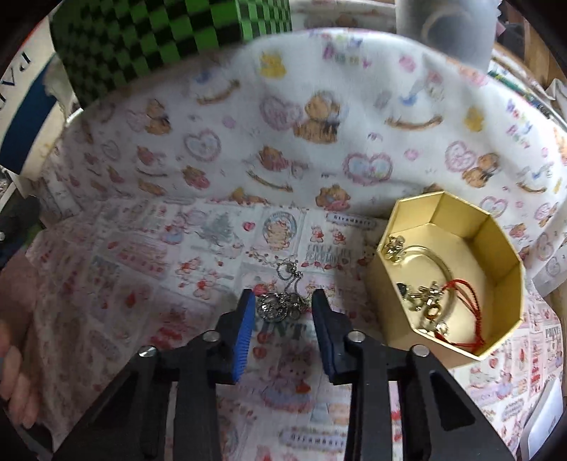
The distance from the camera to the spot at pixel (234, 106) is 126 mm.
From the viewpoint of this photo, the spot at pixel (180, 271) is 161 mm away.
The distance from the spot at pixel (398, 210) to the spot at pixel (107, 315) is 252 mm.
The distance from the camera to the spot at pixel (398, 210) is 140 mm.
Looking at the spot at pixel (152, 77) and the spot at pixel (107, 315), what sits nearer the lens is the spot at pixel (152, 77).
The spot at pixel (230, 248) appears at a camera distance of 172 mm.
